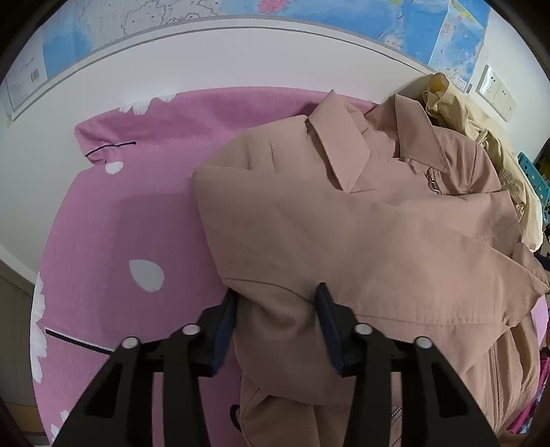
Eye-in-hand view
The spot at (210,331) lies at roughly 76 millimeters from the camera.
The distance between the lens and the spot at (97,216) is 156 millimeters.
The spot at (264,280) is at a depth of 109 millimeters.
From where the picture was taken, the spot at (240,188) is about 132 millimeters away.
